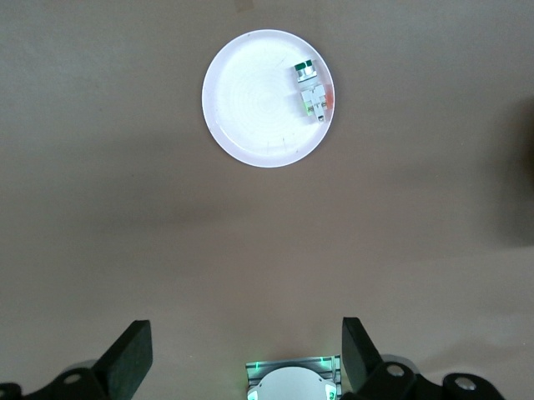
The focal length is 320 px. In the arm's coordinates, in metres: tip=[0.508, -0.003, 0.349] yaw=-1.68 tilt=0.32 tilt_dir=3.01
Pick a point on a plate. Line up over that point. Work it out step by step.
Plate: pixel (256, 117)
Spot straight below the gripper: (263, 152)
Gap right in the image ≈ -0.009 m
Gap up in the image ≈ 0.053 m
Image right, in the arm's axes = (cos(yaw), sin(yaw)) = (cos(-1.68), sin(-1.68)) = (-0.109, -0.994)
Image up, in the arm's axes = (-sin(yaw), cos(yaw)) = (0.994, -0.109)
Move = gap right × image right + gap up × image up = -0.009 × (-0.109, -0.994) + 0.053 × (0.994, -0.109) = (0.054, 0.003) m
Target = tip + move = (0.508, -0.003) + (0.054, 0.003) = (0.562, 0.000) m
Distance to move = √(0.054² + 0.003²) = 0.054 m
Lined up before moving (within 0.02 m)? 0.054 ≥ 0.02, so no
